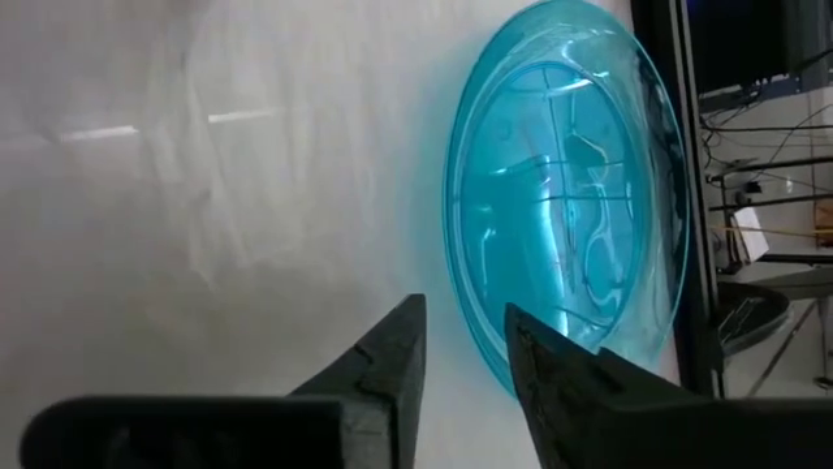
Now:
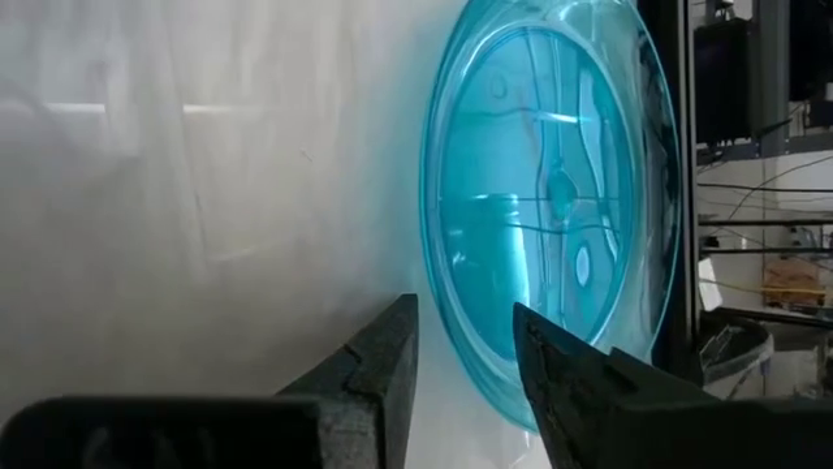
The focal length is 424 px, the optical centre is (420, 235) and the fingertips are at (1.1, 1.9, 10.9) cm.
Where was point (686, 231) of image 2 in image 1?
[697, 222]
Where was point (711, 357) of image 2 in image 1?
[730, 331]
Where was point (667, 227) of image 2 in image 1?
[676, 224]
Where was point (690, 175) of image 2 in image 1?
[696, 166]
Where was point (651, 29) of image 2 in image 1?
[646, 38]
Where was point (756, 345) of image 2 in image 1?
[778, 315]
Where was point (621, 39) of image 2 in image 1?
[620, 65]
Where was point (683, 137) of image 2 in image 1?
[686, 133]
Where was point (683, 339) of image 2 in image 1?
[702, 316]
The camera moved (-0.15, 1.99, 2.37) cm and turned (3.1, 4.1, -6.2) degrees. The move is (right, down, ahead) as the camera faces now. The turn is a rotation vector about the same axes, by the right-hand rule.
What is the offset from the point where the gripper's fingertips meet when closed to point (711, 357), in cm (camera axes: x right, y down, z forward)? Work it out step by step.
In image 1: (730, 331)
Lens distortion: small
Corrected for the turn = (730, 331) rotated by (-3.1, -4.1, 6.2) degrees = (677, 381)
Parallax in x = 677 − 711 = -34 px
Pixels from centre = 677 − 420 = 257 px
Depth = (focal length × move right − pixels from centre × move ahead) / parallax = (424 × (-0.15) − 257 × 2.37) / (-34) = (-63.6 − 609.09) / (-34) = -672.69 / (-34) = 19.8 cm
Right of the camera ≈ 13.8 cm
Down from the camera ≈ 5.8 cm
From the fingertips = (right, down, depth) − fingertips = (13.8, 5.8, 19.8) − (1.1, 1.9, 10.9) = (12.7, 3.9, 8.9) cm
Between the fingers? no
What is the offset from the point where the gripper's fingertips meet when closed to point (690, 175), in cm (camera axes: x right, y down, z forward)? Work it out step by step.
In image 1: (696, 166)
Lens distortion: small
Corrected for the turn = (696, 166) rotated by (-3.1, -4.1, 6.2) degrees = (658, 219)
Parallax in y = 219 − 175 = 44 px
Pixels from centre = 219 − 235 = -16 px
Depth = (focal length × move down − pixels from centre × move ahead) / parallax = (424 × 1.99 − (-16) × 2.37) / 44 = (843.76 − (-37.92)) / 44 = 881.68 / 44 = 20.0 cm
Right of the camera ≈ 12.9 cm
Down from the camera ≈ -2.9 cm
From the fingertips = (right, down, depth) − fingertips = (12.9, -2.9, 20.0) − (1.1, 1.9, 10.9) = (11.8, -4.8, 9.1) cm
Between the fingers? no
